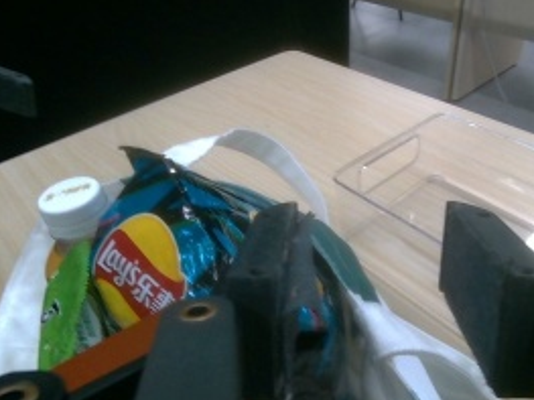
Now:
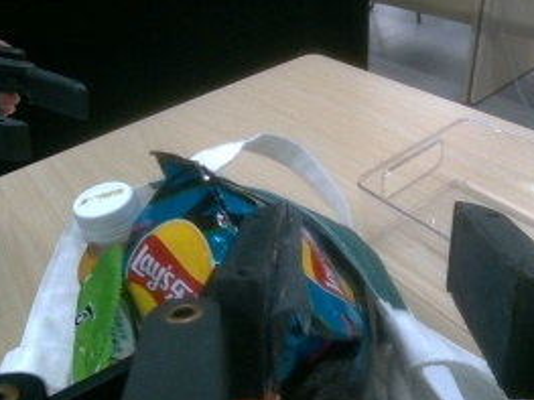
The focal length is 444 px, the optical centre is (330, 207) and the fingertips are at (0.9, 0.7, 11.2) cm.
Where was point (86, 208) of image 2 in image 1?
[51, 203]
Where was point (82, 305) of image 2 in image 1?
[48, 303]
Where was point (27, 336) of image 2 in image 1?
out of view
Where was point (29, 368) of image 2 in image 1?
out of view
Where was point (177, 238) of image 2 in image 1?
[144, 232]
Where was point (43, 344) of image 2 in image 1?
[9, 344]
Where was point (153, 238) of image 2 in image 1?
[120, 233]
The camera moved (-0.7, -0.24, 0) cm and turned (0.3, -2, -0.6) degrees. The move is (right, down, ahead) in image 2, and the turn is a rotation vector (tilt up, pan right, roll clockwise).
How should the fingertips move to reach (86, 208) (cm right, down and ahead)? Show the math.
Match in image 1: (51, 203)
Lens distortion: small
With the camera's turn undone = (51, 203) rotated by (-0.3, 2, 0.6) degrees = (72, 203)
Parallax in x = 72 − 86 = -14 px
Pixels from centre = 72 − 330 = -258 px
Depth = (focal length × move right − pixels from centre × move ahead) ÷ parallax = (444 × (-0.7) − (-258) × 0) ÷ (-14) = (-310.8 − 0) ÷ (-14) = -310.8 ÷ (-14) = 22.2 cm
Right of the camera = (x − centre x) × depth ÷ focal length = (86 − 330) × 22.2 ÷ 444 = -12.2 cm
Down from the camera = (y − centre y) × depth ÷ focal length = (208 − 207) × 22.2 ÷ 444 = 0.0 cm
Offset = (right, down, depth) − fingertips = (-12.2, 0.0, 22.2) − (0.9, 0.7, 11.2) = (-13.1, -0.7, 11.0) cm
Between the fingers? no
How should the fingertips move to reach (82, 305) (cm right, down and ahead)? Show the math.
Match in image 1: (48, 303)
Lens distortion: small
With the camera's turn undone = (48, 303) rotated by (-0.3, 2, 0.6) degrees = (68, 301)
Parallax in x = 68 − 82 = -14 px
Pixels from centre = 68 − 330 = -262 px
Depth = (focal length × move right − pixels from centre × move ahead) ÷ parallax = (444 × (-0.7) − (-262) × 0) ÷ (-14) = (-310.8 − 0) ÷ (-14) = -310.8 ÷ (-14) = 22.2 cm
Right of the camera ≈ -12.6 cm
Down from the camera ≈ 4.9 cm
Offset = (right, down, depth) − fingertips = (-12.6, 4.9, 22.2) − (0.9, 0.7, 11.2) = (-13.5, 4.2, 11.0) cm
Between the fingers? no
